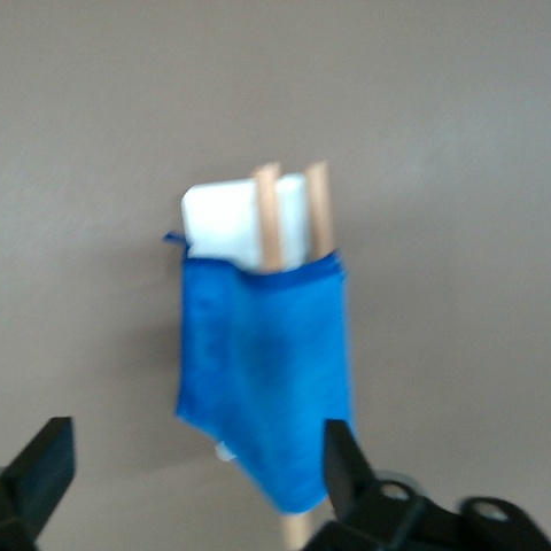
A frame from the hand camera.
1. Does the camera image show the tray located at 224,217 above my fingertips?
yes
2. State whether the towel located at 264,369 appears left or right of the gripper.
right
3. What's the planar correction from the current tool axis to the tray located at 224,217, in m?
0.008 to the right, 0.096 up
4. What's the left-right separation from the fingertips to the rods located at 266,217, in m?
0.033 to the right
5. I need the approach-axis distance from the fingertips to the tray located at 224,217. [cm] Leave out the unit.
22.4
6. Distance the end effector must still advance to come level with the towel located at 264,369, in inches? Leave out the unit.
4.7
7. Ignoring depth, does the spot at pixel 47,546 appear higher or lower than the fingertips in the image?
lower
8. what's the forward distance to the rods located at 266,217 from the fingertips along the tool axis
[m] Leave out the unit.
0.098
